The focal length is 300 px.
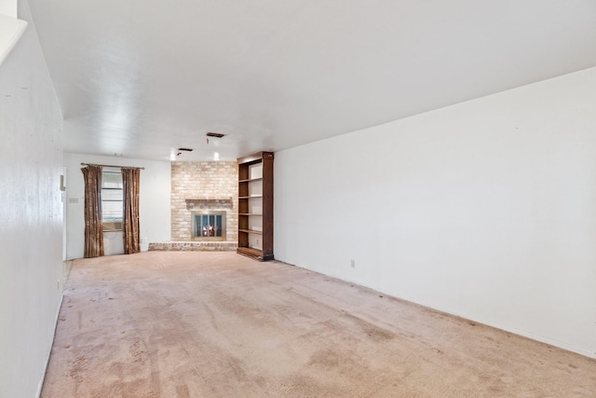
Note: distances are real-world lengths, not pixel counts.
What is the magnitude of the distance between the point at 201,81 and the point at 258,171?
14.9 ft

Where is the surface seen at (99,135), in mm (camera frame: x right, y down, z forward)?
(-3339, -1063, 4957)

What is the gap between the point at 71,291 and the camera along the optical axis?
14.0ft

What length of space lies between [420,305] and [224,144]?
4.20 m

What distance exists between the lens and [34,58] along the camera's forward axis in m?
1.99

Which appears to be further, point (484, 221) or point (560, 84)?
point (484, 221)

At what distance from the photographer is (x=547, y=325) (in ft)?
9.02

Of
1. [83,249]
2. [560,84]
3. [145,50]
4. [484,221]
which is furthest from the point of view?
[83,249]

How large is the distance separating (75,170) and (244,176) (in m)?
3.82

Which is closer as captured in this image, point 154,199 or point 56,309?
point 56,309

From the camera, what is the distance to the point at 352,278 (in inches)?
188

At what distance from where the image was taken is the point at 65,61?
237 centimetres

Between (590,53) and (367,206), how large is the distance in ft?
9.26

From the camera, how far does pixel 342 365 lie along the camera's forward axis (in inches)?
92.6

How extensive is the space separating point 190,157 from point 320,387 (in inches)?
254

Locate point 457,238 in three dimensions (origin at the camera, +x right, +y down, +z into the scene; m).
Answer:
(1.85, 0.45, 3.41)

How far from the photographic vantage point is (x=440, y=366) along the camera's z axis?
235cm

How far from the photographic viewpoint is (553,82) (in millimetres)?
2727

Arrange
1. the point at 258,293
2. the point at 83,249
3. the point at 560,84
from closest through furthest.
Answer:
the point at 560,84 → the point at 258,293 → the point at 83,249

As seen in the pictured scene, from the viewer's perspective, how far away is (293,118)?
3.98m

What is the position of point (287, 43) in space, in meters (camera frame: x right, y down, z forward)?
(-0.08, -1.11, 2.10)

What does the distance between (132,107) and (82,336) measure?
2487mm
